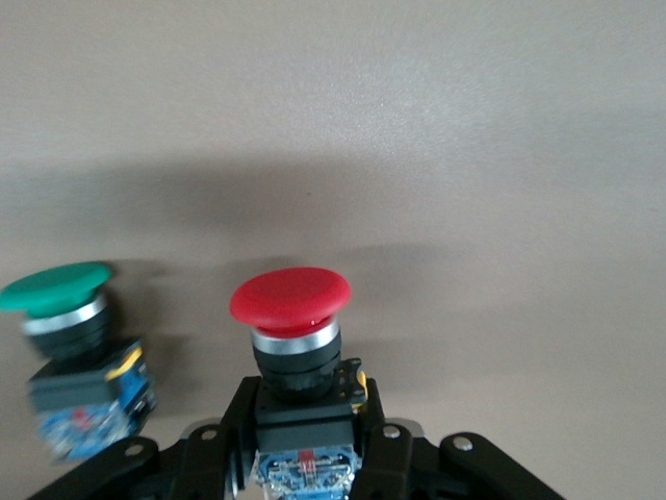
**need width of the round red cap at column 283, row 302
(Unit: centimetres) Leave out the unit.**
4

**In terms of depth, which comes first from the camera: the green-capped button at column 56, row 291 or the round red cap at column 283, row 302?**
round red cap

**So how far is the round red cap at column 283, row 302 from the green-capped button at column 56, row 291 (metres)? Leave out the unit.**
0.10

